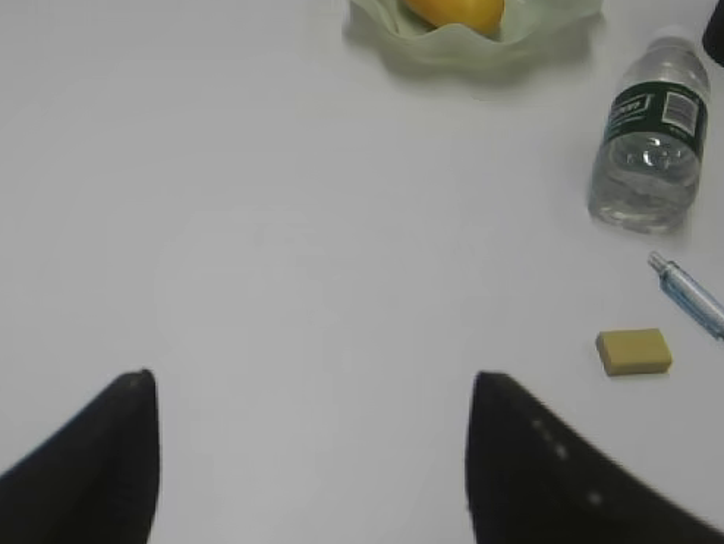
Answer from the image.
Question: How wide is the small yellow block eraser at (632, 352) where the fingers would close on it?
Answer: 2.3 cm

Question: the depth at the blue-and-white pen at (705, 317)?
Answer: 40.3 cm

